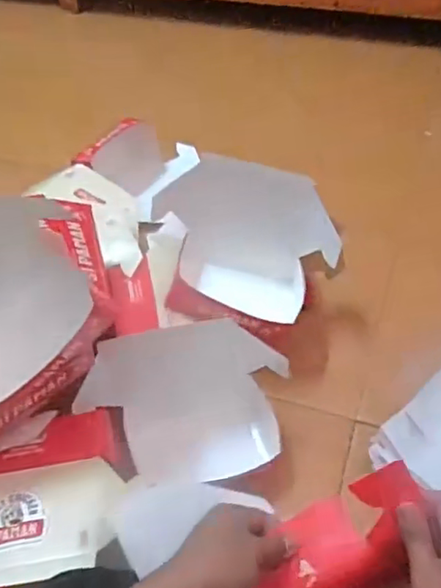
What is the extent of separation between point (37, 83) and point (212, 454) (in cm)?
143.9

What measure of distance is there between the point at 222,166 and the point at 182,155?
455 mm

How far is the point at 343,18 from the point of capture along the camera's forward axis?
70.81 inches

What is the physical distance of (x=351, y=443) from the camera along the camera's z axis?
32.32 inches

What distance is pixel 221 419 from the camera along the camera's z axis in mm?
796

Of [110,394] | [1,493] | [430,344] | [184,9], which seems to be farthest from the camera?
[184,9]

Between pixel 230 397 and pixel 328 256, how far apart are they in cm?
24.9

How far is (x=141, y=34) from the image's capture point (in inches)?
68.86

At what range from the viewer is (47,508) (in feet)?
2.15

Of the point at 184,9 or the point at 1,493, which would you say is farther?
the point at 184,9

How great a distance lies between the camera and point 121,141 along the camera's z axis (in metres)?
1.18

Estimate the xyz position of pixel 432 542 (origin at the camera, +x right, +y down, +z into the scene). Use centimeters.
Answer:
(16.7, 19.4, 46.4)

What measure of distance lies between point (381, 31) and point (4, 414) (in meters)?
1.64

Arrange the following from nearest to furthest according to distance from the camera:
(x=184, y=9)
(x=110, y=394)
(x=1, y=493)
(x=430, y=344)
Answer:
(x=1, y=493), (x=110, y=394), (x=430, y=344), (x=184, y=9)

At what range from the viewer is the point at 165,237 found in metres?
0.97

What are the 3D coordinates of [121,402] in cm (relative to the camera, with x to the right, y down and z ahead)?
(-13.1, 14.4, 79.2)

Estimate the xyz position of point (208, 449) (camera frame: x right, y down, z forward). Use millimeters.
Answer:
(-15, 206, 793)

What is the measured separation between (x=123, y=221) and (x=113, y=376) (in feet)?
1.01

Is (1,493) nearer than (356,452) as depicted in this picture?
Yes

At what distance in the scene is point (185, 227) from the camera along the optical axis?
0.90m

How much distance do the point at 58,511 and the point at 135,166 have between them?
0.75 metres

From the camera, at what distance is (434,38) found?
5.504 ft
